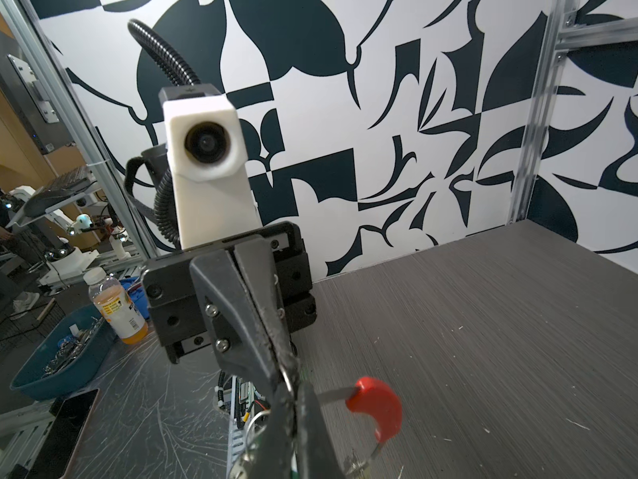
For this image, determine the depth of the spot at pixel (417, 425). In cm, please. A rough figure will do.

42 cm.

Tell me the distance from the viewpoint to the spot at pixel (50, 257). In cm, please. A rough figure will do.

92 cm.

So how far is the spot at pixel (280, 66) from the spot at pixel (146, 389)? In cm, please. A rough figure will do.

69 cm.

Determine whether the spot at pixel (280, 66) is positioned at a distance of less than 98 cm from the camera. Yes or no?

Yes.

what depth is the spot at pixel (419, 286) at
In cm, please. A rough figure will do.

66 cm.

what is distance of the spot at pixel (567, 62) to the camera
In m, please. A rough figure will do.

0.66 m.

